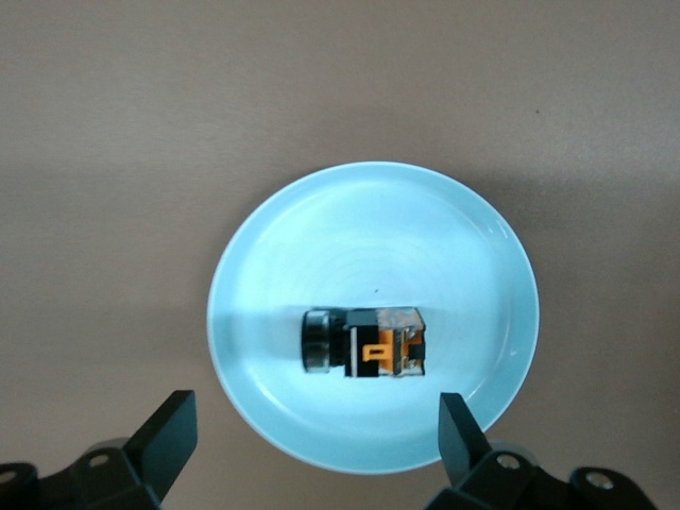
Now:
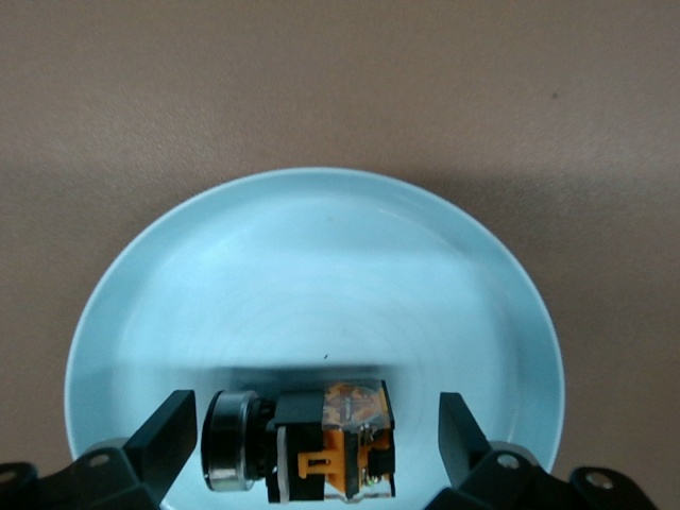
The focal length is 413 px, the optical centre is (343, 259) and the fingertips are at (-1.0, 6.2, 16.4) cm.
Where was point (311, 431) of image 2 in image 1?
[372, 331]
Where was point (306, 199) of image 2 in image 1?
[366, 182]
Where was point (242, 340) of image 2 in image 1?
[320, 278]
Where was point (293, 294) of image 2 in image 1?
[356, 247]
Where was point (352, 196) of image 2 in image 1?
[398, 181]
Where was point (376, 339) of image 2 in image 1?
[412, 279]
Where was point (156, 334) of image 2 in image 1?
[263, 275]
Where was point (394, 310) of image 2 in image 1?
[425, 260]
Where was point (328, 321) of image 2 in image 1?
[378, 266]
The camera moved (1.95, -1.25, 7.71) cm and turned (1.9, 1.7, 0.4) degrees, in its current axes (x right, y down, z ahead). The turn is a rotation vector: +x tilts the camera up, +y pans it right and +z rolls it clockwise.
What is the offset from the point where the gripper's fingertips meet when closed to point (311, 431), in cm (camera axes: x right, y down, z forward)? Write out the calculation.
Same point in image 1: (372, 331)
Lens distortion: small
Corrected for the turn = (372, 331) rotated by (-1.9, -1.7, -0.4) degrees = (360, 345)
Shift in y = 345 − 431 = -86 px
Pixels from centre = 345 − 259 = 86 px
Depth = (focal length × move down − pixels from centre × move ahead) / shift = (413 × (-1.25) − 86 × 7.71) / (-86) = (-516.25 − 663.06) / (-86) = -1179.31 / (-86) = 13.7 cm
Right of the camera = (x − centre x) × depth / focal length = (311 − 343) × 13.7 / 413 = -1.1 cm
Down from the camera = (y − centre y) × depth / focal length = (431 − 259) × 13.7 / 413 = 5.7 cm
Offset = (right, down, depth) − fingertips = (-1.1, 5.7, 13.7) − (-1.0, 6.2, 16.4) = (-0.1, -0.5, -2.7) cm
If I closed now, would that point be between the fingertips? maybe
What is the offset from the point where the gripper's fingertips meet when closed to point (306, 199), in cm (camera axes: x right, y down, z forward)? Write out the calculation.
Same point in image 1: (366, 182)
Lens distortion: small
Corrected for the turn = (366, 182) rotated by (-1.9, -1.7, -0.4) degrees = (353, 196)
Shift in x = 353 − 306 = 47 px
Pixels from centre = 353 − 343 = 10 px
Depth = (focal length × move right − pixels from centre × move ahead) / shift = (413 × 1.95 − 10 × 7.71) / 47 = (805.35 − 77.1) / 47 = 728.25 / 47 = 15.5 cm
Right of the camera = (x − centre x) × depth / focal length = (306 − 343) × 15.5 / 413 = -1.4 cm
Down from the camera = (y − centre y) × depth / focal length = (199 − 259) × 15.5 / 413 = -2.3 cm
Offset = (right, down, depth) − fingertips = (-1.4, -2.3, 15.5) − (-1.0, 6.2, 16.4) = (-0.4, -8.5, -0.9) cm
If I closed now, would that point be between the fingertips? no
